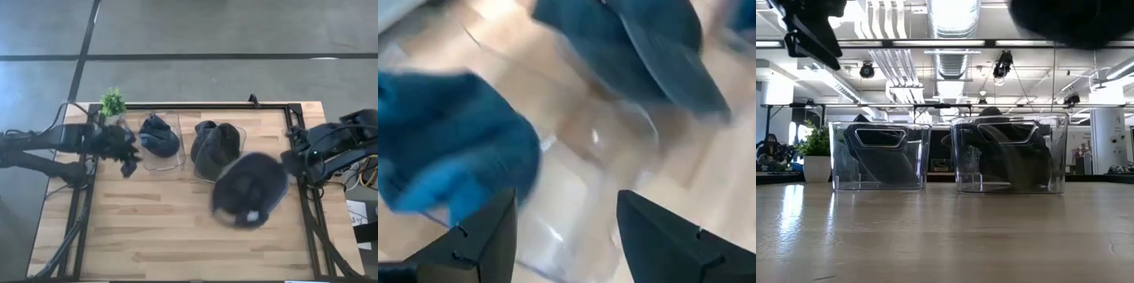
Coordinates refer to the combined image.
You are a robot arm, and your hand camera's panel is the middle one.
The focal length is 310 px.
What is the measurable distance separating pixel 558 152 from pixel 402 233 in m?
0.193

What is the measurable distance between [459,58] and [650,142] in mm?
275

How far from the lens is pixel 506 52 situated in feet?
1.385

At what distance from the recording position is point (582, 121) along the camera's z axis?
40.4 cm

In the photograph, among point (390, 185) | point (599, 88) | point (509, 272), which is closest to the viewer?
point (509, 272)

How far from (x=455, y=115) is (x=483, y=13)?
0.792ft

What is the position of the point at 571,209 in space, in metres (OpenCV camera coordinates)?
(0.005, 0.077, 0.354)

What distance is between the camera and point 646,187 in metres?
0.386

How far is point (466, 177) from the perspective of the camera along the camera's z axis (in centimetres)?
21.3

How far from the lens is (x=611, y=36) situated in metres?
0.329

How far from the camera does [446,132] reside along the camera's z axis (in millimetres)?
255

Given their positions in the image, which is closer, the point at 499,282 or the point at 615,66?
the point at 499,282

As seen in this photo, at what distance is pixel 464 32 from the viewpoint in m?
0.418

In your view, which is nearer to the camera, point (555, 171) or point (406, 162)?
point (406, 162)

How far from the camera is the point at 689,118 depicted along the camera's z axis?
1.460 ft

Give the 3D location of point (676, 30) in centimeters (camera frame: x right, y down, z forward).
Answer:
(11.2, -11.4, 33.1)

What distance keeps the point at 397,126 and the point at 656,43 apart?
25.7cm
